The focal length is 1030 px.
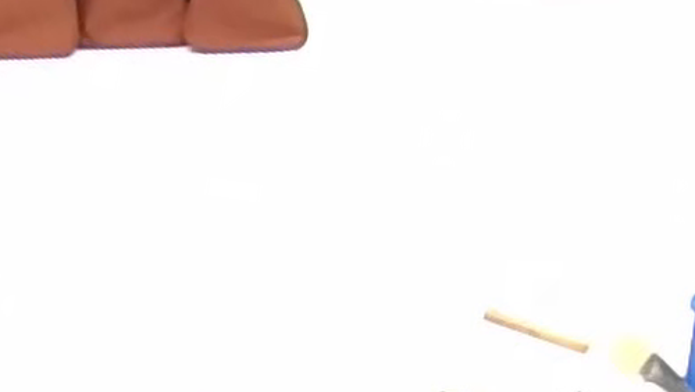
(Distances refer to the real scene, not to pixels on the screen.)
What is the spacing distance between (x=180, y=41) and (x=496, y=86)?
32.4 cm

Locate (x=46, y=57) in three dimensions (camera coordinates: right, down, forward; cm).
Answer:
(-28.9, -13.4, 101.7)

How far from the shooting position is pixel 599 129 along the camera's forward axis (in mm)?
970

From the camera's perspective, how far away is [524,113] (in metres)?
1.01

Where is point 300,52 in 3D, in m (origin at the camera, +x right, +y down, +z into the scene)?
(-0.047, -0.146, 1.054)

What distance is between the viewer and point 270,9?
1.02 metres

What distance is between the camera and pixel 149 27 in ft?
3.40

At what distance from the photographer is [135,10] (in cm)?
101.5

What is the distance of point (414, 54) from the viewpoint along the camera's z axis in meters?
1.08

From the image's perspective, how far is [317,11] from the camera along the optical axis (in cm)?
117.9

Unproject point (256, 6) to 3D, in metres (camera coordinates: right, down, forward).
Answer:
(-0.089, -0.186, 1.017)

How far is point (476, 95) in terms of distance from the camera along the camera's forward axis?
1.03 m

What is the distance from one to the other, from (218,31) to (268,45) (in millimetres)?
53

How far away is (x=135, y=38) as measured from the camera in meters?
1.04
